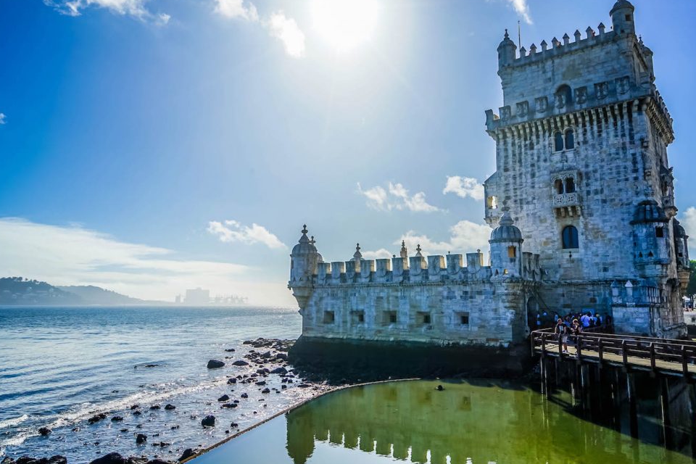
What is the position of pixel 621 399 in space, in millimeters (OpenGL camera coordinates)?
(11111, -6786, -18581)

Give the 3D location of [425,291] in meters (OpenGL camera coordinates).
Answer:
(4.60, -3.49, -27.08)

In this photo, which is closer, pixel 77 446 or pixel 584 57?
pixel 77 446

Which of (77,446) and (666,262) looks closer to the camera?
(77,446)

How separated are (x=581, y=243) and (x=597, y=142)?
5845 mm

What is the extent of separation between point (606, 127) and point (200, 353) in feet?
126

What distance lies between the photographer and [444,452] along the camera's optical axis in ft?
47.0

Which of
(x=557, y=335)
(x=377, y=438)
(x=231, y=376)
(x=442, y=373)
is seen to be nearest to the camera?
(x=377, y=438)

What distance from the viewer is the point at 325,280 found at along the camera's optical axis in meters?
31.5

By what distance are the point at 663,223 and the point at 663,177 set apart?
4.40m

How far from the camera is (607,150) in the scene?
83.5 feet

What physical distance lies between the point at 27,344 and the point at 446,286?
51.2m

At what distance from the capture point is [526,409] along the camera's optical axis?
17994 millimetres

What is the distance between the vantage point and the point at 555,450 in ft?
45.5

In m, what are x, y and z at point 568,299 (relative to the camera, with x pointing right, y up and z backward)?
(12.37, -3.77, -25.70)

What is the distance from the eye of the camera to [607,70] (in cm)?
2623

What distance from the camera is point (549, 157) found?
1075 inches

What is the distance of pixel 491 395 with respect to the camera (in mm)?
20163

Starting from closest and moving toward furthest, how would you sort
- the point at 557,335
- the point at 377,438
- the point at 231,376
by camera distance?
the point at 377,438 < the point at 557,335 < the point at 231,376

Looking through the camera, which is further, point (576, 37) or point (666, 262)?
point (576, 37)

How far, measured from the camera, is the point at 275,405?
21390 millimetres

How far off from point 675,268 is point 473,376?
13839 millimetres

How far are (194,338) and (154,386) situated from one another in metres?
35.0
